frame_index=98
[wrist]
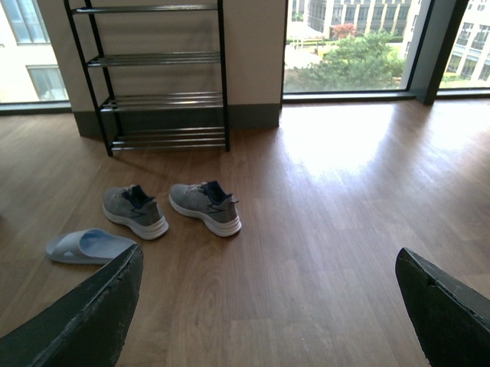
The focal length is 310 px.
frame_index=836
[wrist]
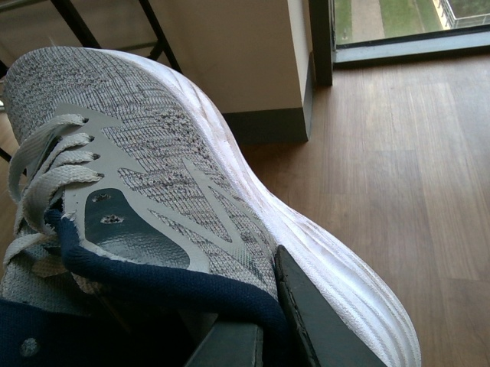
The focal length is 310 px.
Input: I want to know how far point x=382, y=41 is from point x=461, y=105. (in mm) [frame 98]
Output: 622 millimetres.
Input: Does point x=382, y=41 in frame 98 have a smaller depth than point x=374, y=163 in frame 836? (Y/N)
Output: N.
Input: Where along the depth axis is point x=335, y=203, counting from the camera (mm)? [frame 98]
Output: 986 millimetres.
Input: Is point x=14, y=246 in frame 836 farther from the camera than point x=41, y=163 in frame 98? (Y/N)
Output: N.
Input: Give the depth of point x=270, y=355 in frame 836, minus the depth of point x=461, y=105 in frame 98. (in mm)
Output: -1734 millimetres.
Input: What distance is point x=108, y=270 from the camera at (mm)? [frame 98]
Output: 84 millimetres.
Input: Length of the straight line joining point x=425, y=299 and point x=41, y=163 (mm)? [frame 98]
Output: 1447 millimetres.
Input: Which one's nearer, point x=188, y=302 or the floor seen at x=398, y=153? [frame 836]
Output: Point x=188, y=302.
